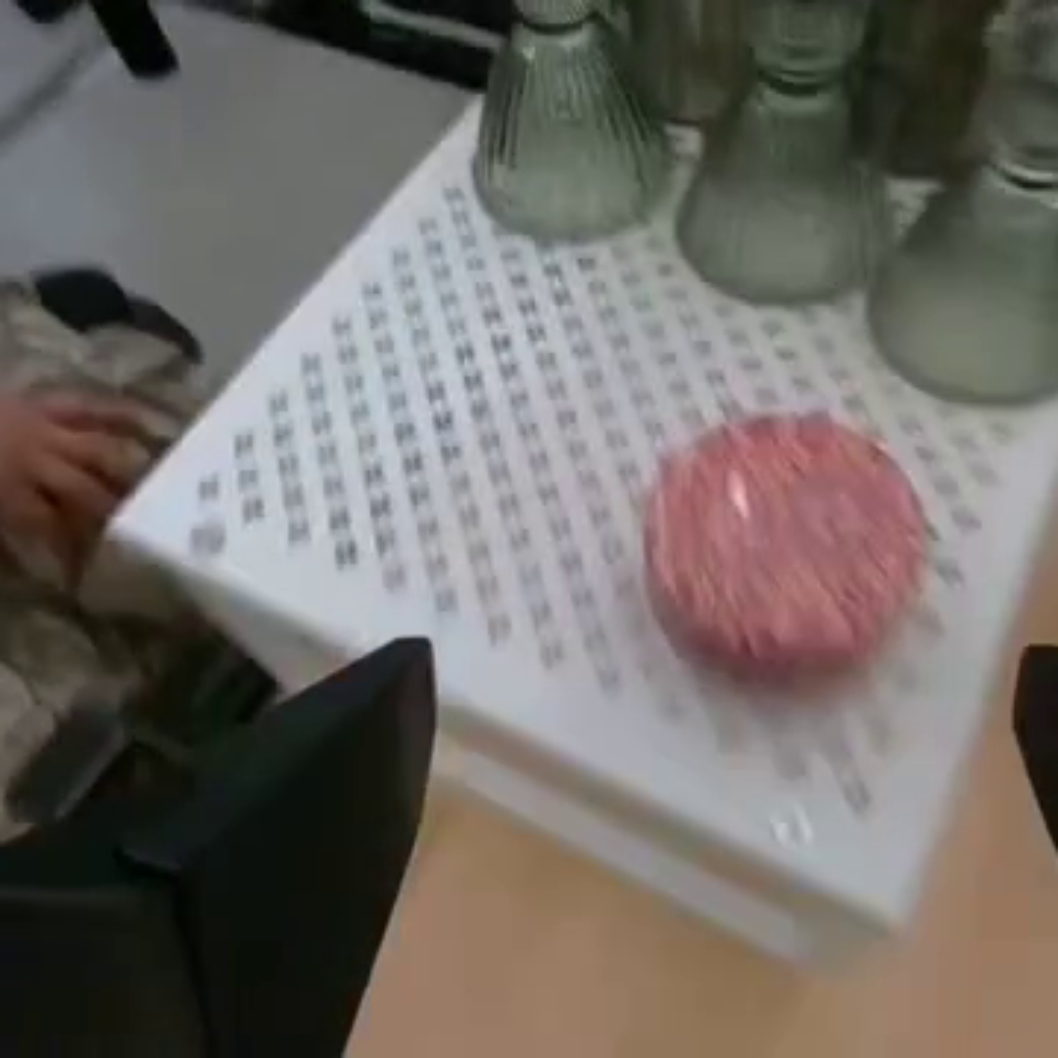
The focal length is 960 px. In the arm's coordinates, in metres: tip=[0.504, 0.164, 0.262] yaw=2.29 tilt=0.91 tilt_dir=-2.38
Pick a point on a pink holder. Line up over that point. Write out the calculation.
Pink holder: at (786, 545)
Spot straight below the gripper: (719, 972)
Error right in the image ≈ 0.014 m
Error up in the image ≈ 0.062 m
Image right, in the arm's axes = (cos(yaw), sin(yaw)) = (cos(2.29), sin(2.29)) = (-0.659, 0.752)
Image up, in the arm's axes = (-sin(yaw), cos(yaw)) = (-0.752, -0.659)
Move = error right × image right + error up × image up = 0.014 × (-0.659, 0.752) + 0.062 × (-0.752, -0.659) = (-0.056, -0.030) m
Goal = tip + move = (0.504, 0.164) + (-0.056, -0.030) = (0.448, 0.134) m
Distance to move = √((-0.056)² + (-0.030)²) = 0.064 m
Lined up to begin with (within 0.02 m)? 0.064 ≥ 0.02, so no
